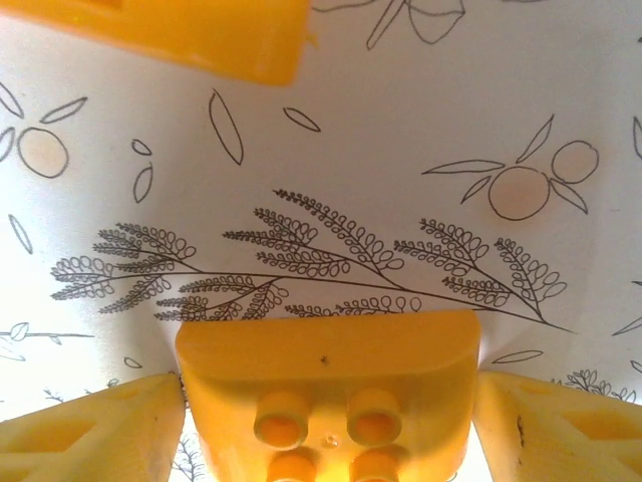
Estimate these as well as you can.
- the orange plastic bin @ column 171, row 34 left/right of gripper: left
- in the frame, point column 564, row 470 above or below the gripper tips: below
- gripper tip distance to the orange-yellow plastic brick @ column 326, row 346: 20mm
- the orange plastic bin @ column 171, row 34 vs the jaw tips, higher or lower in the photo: higher
